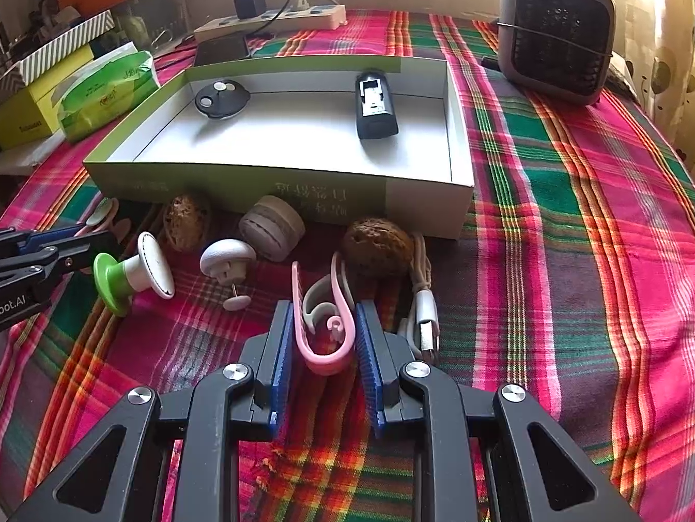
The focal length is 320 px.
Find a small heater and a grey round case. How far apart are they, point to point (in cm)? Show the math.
Small heater: pixel (557, 33), depth ≈ 18.2 cm
Grey round case: pixel (271, 227), depth ≈ 13.5 cm
Offset in the image plane ≈ 28.8 cm
Depth offset = 18.2 - 13.5 = 4.7 cm
Distance = √(offset in the image plane² + depth offset²) = √(28.8² + 4.7²) = 29.2 cm
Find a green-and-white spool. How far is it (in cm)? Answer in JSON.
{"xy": [133, 274], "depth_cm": 12.5}
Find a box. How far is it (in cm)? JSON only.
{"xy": [304, 189], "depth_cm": 14.5}
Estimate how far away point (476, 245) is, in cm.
14.2
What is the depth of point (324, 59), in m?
0.232
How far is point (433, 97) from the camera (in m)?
0.229
